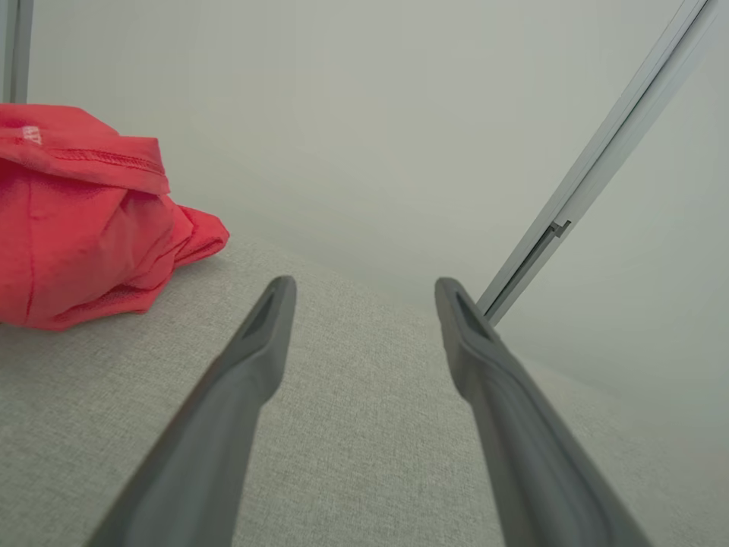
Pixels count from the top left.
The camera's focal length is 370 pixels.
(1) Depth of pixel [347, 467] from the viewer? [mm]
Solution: Its depth is about 240 millimetres.
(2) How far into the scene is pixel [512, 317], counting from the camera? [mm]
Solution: About 761 millimetres from the camera.
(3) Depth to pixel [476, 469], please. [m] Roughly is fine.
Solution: Approximately 0.28 metres.
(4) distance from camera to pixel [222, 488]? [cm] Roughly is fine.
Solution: Close to 6 centimetres.
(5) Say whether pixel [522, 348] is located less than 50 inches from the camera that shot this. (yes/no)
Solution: Yes
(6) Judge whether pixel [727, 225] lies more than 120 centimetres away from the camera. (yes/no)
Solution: No
